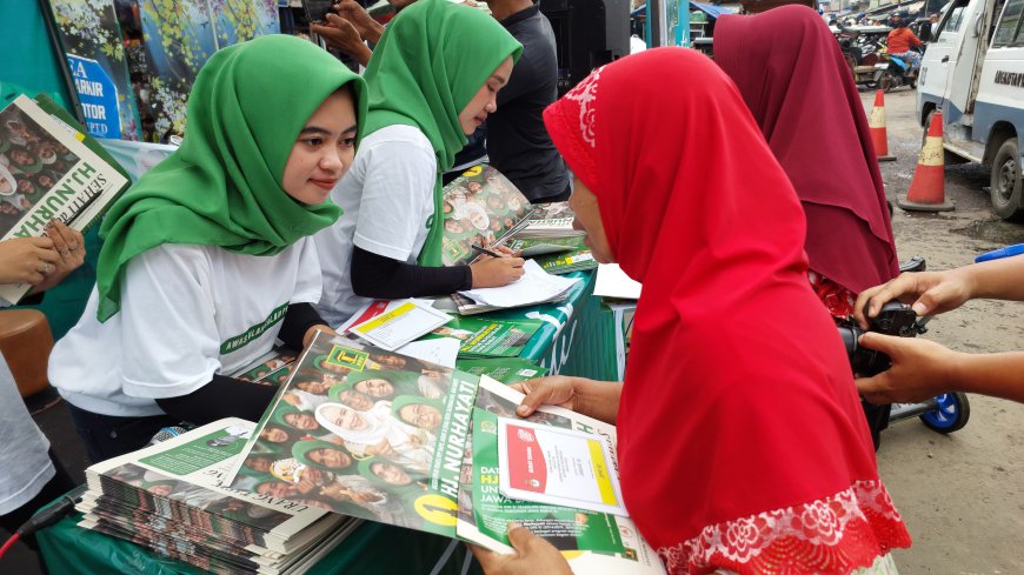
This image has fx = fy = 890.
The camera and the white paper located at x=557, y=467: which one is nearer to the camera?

white paper

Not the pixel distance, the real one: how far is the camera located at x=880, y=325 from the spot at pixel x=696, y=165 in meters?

0.59

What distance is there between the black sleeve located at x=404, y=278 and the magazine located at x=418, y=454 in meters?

0.78

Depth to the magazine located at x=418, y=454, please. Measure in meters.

1.18

